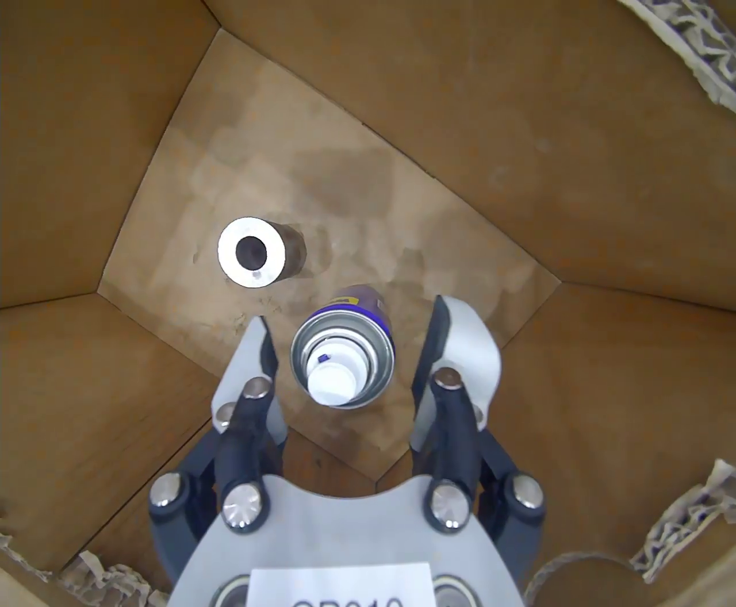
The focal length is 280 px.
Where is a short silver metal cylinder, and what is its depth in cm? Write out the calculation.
Pixel: (254, 250)
Edges: (262, 219), (262, 286)
Apparent size = 286 - 219 = 67 px
Real size: about 3.7 cm
Depth = focal length * real size / apparent size = 280 * 3.7 / 67 = 15.5 cm
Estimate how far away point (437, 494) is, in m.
0.062
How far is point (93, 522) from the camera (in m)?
0.117
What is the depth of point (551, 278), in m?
0.206
